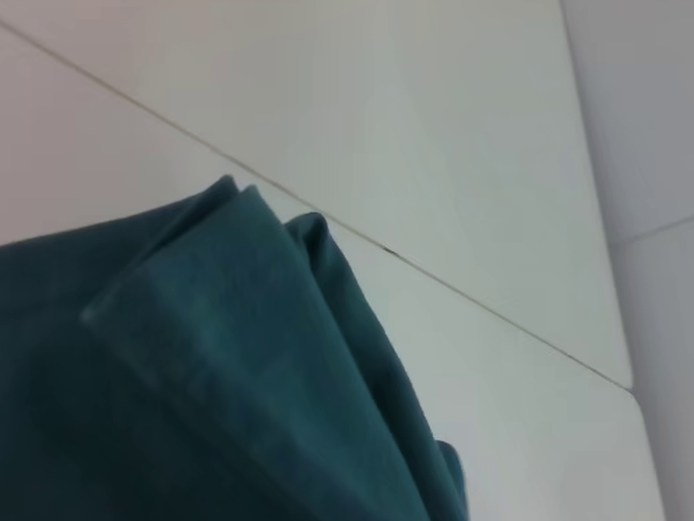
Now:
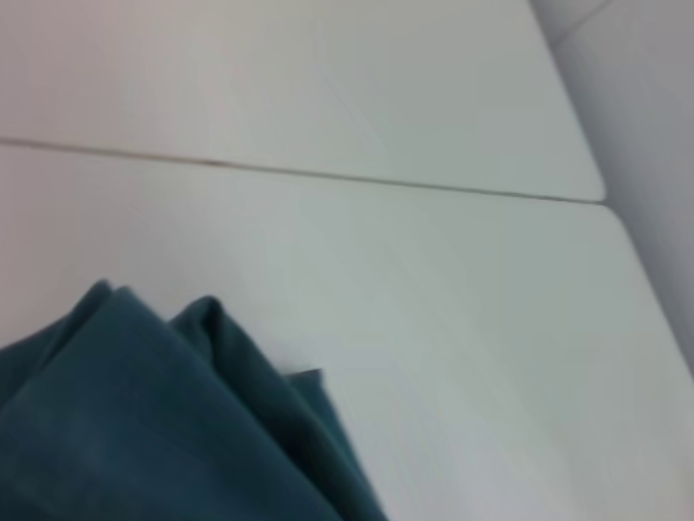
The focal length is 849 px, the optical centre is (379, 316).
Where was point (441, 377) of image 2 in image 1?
[508, 488]
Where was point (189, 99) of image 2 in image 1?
[380, 194]
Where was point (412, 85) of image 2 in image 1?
[517, 242]
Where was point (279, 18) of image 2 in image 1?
[442, 156]
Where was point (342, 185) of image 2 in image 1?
[464, 301]
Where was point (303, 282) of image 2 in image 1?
[430, 368]
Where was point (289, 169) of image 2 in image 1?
[433, 274]
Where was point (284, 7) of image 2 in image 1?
[446, 148]
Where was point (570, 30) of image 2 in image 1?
[628, 240]
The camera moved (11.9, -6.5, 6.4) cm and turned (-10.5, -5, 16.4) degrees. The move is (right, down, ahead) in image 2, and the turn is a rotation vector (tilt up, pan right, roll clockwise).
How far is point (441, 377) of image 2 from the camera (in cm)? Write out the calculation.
Match in image 1: (508, 488)
Lens distortion: small
Corrected for the turn = (508, 488) rotated by (10.5, 5, -16.4) degrees = (603, 280)
Shift in x = 603 - 441 = 162 px
Pixels from centre = 603 - 379 = 224 px
Depth = (focal length · move right - pixels from centre · move ahead) / shift = (849 · 11.9 - 224 · 6.4) / 162 = (10103.1 - 1433.6) / 162 = 8669.5 / 162 = 53.5 cm
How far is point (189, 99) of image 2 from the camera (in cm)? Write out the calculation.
Match in image 1: (380, 194)
Lens distortion: small
Corrected for the turn = (380, 194) rotated by (10.5, 5, -16.4) degrees = (396, 25)
Shift in x = 396 - 189 = 207 px
Pixels from centre = 396 - 379 = 17 px
Depth = (focal length · move right - pixels from centre · move ahead) / shift = (849 · 11.9 - 17 · 6.4) / 207 = (10103.1 - 108.8) / 207 = 9994.3 / 207 = 48.3 cm
